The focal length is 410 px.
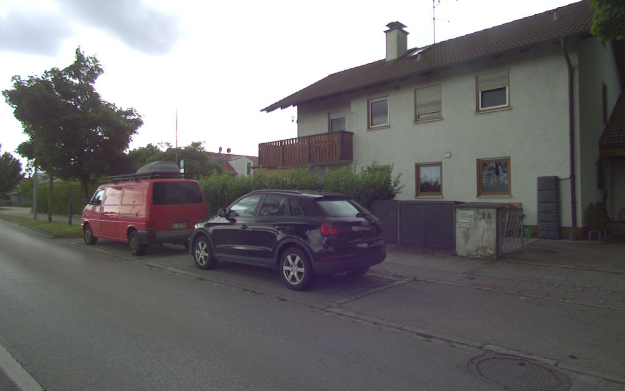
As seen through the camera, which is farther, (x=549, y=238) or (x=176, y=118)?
(x=176, y=118)

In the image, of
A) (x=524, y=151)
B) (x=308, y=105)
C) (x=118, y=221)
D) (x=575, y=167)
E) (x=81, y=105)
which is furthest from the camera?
(x=308, y=105)

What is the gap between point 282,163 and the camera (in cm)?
1933

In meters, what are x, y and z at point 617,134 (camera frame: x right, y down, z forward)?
(10.70, -2.08, 14.66)

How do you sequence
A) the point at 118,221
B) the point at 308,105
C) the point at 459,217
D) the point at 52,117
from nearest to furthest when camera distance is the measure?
1. the point at 459,217
2. the point at 118,221
3. the point at 52,117
4. the point at 308,105

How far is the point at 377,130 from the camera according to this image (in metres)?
16.7

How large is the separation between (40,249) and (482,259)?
12305 millimetres

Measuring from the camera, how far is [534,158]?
41.7 feet

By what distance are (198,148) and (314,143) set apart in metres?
16.1

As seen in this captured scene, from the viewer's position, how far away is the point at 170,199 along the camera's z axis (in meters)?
10.1

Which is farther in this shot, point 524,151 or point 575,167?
point 524,151

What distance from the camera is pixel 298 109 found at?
20.6 m

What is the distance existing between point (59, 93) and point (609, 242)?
18.7 meters

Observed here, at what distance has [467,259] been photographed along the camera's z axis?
9.55 m

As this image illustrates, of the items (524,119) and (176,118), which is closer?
(524,119)

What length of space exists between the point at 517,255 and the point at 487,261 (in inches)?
40.0

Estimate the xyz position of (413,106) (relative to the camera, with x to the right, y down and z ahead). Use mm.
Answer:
(3817, -3276, 15518)

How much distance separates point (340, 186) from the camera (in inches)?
476

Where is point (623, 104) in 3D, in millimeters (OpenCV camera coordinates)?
(12785, -3658, 17146)

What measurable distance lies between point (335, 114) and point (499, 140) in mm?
7714

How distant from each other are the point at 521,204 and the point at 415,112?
492cm

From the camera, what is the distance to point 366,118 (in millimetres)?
17045

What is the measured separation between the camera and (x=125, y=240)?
10386mm
